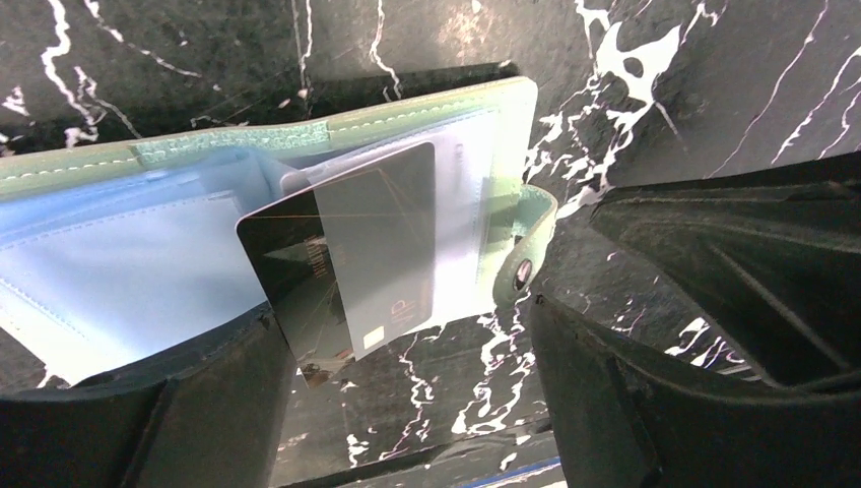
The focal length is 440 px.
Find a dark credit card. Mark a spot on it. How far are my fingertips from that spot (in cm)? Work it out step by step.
Where the fingertips would meet: at (415, 300), depth: about 14.9 cm
Dark credit card: at (339, 243), depth: about 11.7 cm
Forward = object depth - fingertip depth = 11.7 - 14.9 = -3.2 cm
Right of the fingertips: about -2.0 cm
Down from the fingertips: about -1.9 cm
Straight-line distance = sqrt(forward^2 + right^2 + down^2) = sqrt((-3.2)^2 + (-2.0)^2 + (-1.9)^2) = 4.2 cm
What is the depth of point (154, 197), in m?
0.104
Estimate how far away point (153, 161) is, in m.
0.101
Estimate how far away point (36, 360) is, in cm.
14.5
